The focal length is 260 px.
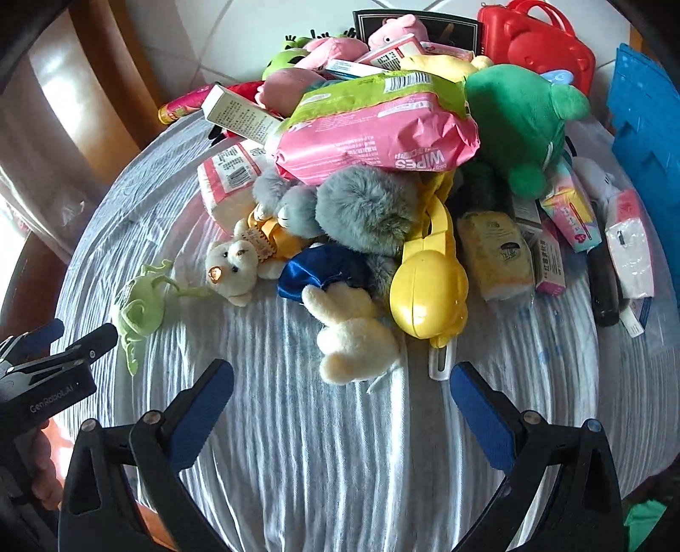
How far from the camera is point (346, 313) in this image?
0.162 metres

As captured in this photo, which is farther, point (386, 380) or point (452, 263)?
point (386, 380)

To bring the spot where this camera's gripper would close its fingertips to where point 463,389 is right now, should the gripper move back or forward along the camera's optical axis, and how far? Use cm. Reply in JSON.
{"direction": "back", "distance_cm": 3.6}

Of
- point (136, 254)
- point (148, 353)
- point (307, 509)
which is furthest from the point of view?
point (136, 254)

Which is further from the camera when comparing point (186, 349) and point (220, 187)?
point (220, 187)

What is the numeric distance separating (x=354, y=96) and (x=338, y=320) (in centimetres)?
16.8

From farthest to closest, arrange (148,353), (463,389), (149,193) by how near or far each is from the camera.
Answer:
(149,193), (148,353), (463,389)

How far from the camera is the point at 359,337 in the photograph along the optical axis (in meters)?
0.152

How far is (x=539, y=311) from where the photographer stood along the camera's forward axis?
0.178 metres

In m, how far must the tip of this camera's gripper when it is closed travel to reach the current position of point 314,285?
0.062

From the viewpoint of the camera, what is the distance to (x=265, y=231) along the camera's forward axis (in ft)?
0.714

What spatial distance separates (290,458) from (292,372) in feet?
0.219

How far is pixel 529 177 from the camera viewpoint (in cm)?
16.7

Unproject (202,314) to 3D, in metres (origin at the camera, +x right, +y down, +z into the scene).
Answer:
(-0.128, 0.026, 0.221)

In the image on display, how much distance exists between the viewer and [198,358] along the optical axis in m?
0.200

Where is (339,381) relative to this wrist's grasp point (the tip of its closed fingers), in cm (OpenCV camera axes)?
(-0.1, 1.7, 1.4)

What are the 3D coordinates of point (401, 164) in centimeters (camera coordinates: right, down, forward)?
(3.8, -7.6, 14.6)

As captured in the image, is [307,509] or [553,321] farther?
[553,321]

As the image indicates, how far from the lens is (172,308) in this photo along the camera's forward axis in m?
0.227

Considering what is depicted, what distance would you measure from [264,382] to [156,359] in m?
0.126

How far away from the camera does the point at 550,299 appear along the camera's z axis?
0.593ft

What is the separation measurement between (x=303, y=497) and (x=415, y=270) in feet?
0.582

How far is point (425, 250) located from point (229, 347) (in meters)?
0.171

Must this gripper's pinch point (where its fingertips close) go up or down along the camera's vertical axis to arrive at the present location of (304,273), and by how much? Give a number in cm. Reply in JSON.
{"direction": "up", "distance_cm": 4.6}

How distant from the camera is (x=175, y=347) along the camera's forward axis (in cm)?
21.1

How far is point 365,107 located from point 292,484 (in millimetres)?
273

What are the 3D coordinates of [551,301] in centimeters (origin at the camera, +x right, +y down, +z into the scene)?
(19.2, 1.2, 18.0)
